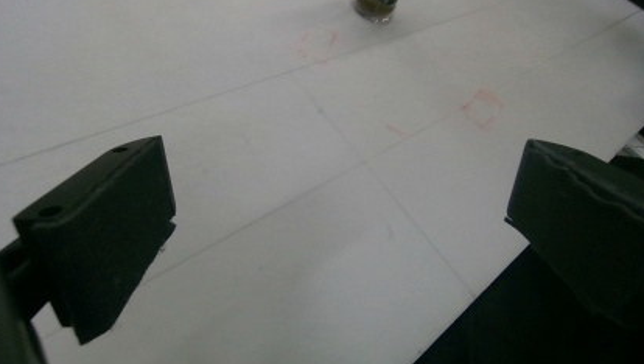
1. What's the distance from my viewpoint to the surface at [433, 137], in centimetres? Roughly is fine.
The camera is 26 cm from the surface at [433, 137].
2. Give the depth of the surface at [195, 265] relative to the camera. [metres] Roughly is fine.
0.17 m from the camera.
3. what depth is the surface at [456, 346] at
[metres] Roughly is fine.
About 0.18 m.
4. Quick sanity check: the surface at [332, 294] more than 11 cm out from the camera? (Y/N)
Y
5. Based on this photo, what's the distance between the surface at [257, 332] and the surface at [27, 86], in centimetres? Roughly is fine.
Straight line: 20 cm.
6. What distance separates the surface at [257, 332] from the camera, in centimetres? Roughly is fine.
Looks like 16 cm.
